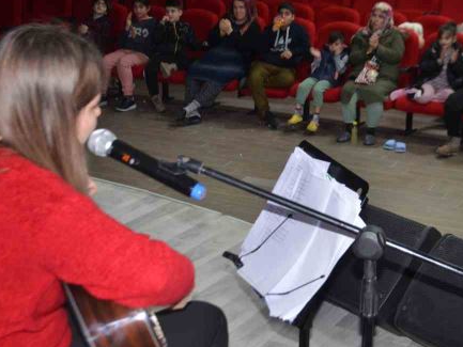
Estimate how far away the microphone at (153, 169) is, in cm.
155.3
